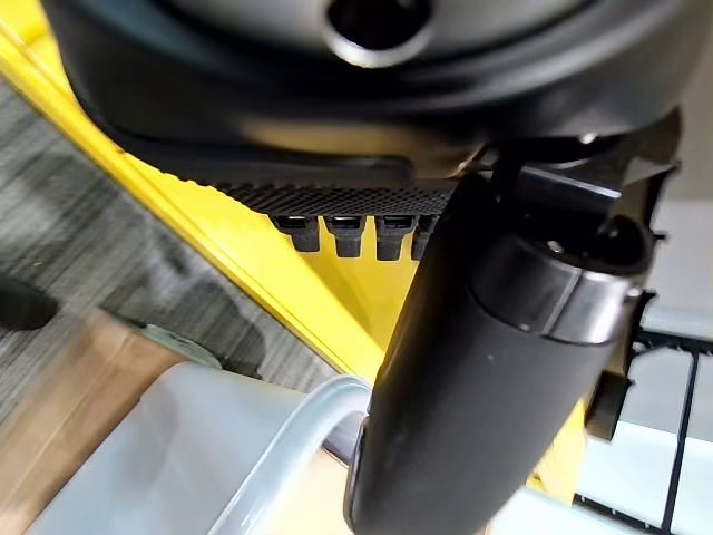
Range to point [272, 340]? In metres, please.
Approximately 0.71 m.

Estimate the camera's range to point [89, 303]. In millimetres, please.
Around 503 mm.

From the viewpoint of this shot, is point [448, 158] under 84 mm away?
yes

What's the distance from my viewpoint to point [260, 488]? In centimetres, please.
It's 21 cm away.

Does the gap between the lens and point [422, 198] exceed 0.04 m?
yes

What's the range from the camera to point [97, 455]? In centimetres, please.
Roughly 37 cm.

